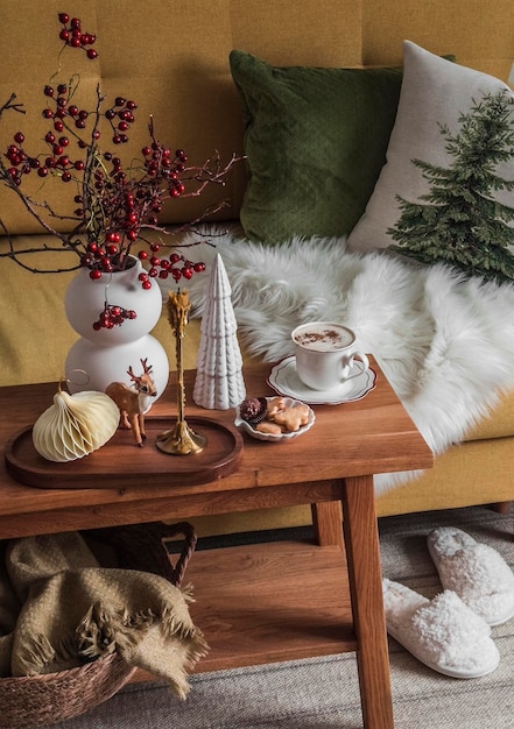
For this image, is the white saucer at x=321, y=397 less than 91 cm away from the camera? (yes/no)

no

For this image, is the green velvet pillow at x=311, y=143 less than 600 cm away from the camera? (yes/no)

yes

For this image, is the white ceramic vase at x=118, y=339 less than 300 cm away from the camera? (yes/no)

yes

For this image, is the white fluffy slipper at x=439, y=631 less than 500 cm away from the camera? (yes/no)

yes

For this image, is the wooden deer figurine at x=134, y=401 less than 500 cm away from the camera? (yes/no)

yes

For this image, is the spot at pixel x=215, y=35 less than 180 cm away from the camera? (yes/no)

no

